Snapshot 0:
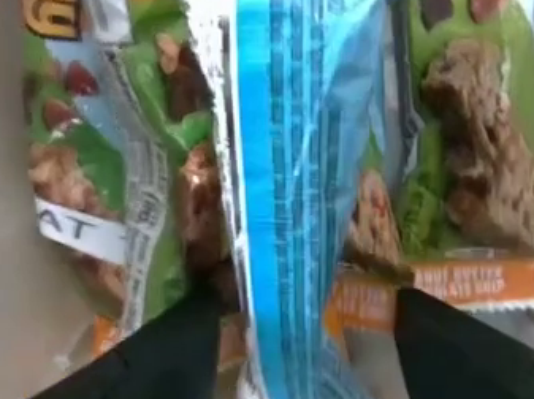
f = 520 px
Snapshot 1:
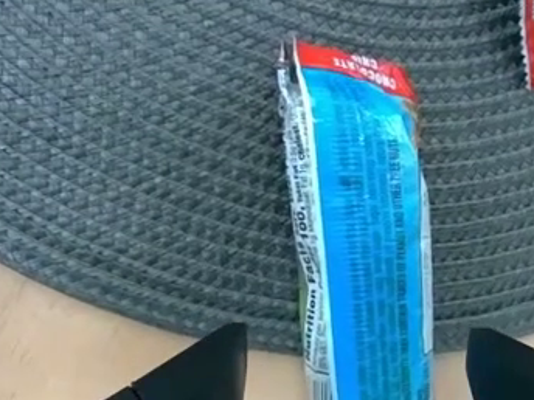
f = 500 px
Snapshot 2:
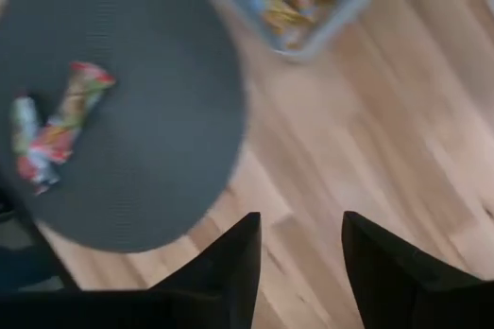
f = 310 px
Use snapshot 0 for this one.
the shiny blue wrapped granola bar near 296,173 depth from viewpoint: 88 millimetres.
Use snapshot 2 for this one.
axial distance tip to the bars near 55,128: 269 millimetres.
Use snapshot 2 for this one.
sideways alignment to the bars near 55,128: Left by 272 millimetres.
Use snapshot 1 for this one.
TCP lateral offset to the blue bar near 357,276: Left by 2 millimetres.
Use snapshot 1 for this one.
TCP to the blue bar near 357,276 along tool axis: 12 millimetres.
